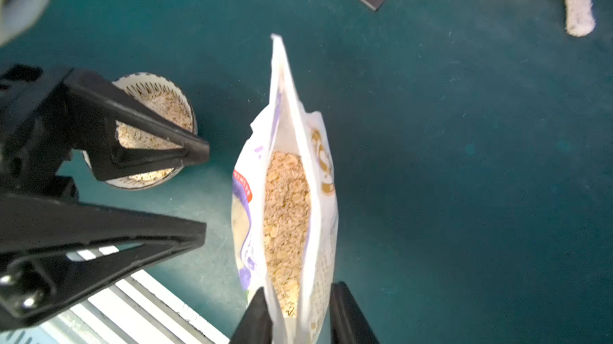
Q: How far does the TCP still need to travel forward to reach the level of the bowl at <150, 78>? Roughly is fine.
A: roughly 8 inches
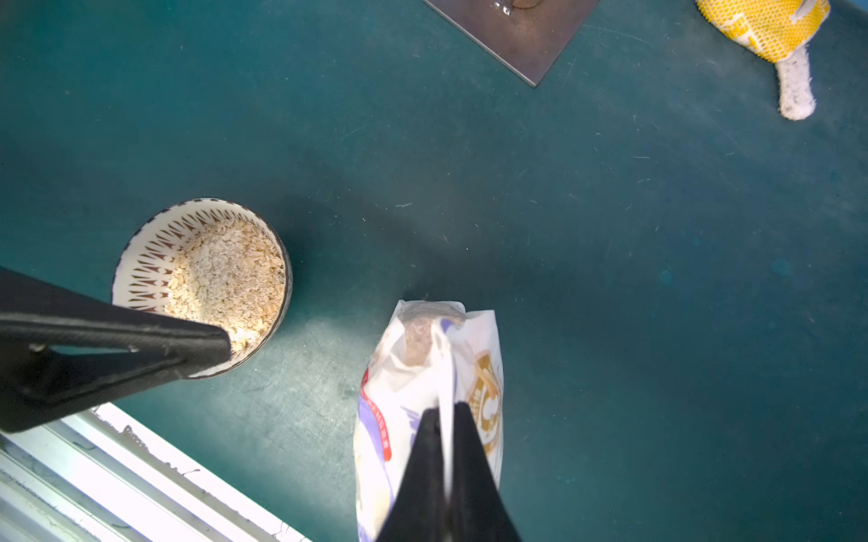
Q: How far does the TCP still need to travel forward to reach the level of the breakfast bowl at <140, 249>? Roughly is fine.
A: roughly 5 inches
